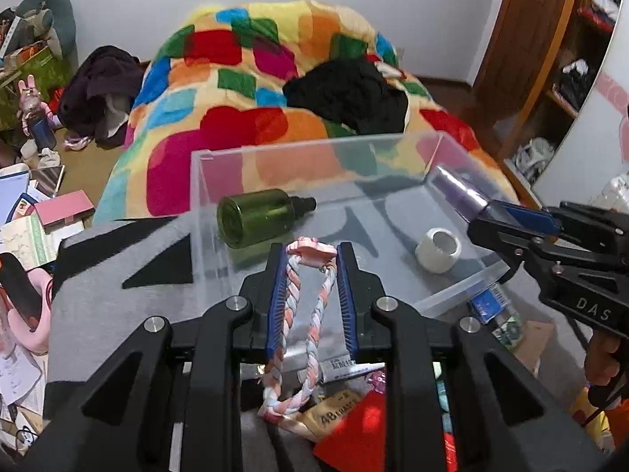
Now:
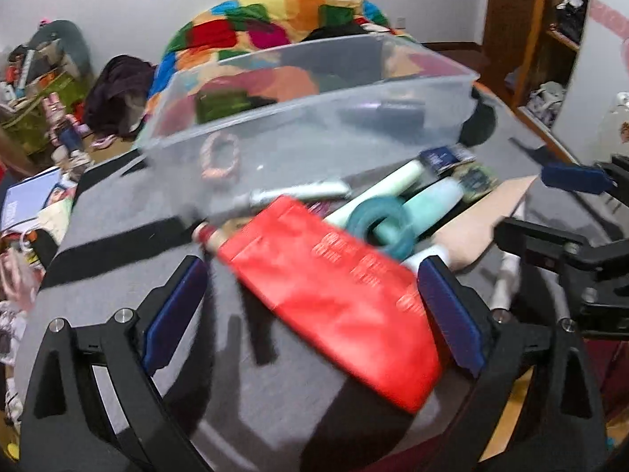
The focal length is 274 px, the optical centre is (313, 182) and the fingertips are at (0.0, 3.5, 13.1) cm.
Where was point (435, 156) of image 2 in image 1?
[482, 306]
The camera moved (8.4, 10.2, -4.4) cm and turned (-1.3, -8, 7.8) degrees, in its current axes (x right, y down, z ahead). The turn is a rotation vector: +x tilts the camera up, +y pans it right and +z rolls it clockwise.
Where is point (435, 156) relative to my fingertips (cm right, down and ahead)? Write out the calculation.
In image 1: (482, 306)
Lens distortion: too large to triangulate
Depth ≈ 21.1 cm
Right of the camera ≈ 10.2 cm
Down from the camera ≈ -2.1 cm
From the fingertips = (right, down, depth) − fingertips = (10.2, -2.1, 21.1) − (0.0, 3.5, 13.1) = (10.2, -5.6, 8.0) cm
Between the fingers? no
